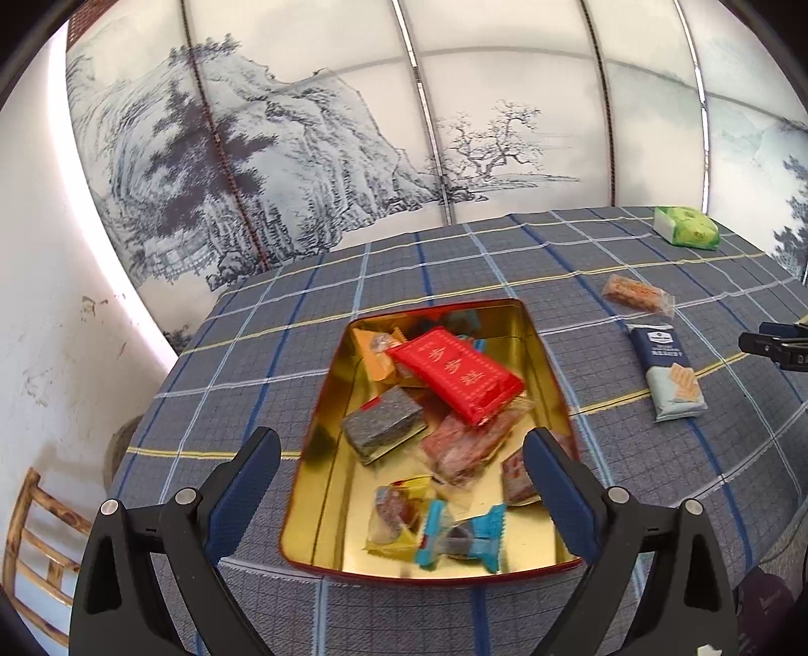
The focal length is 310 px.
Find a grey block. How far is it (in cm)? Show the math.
Pixel: (384, 432)
Edges: (352, 443), (416, 403)
Size in pixels = √((416 - 352)² + (443 - 403)²) = 75 px
Physical size ≈ 5.9 cm
Distance from the camera = focal length × physical size / size in pixels = 310 × 5.9 / 75 = 24.4 cm
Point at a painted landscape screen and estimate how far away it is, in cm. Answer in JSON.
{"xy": [303, 152], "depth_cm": 60.3}
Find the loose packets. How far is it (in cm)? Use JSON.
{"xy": [664, 371], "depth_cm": 20.7}
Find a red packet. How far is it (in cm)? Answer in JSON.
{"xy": [457, 374], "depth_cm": 24.1}
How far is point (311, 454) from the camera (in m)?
0.205
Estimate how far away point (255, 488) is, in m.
0.083
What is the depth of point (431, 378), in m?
0.241
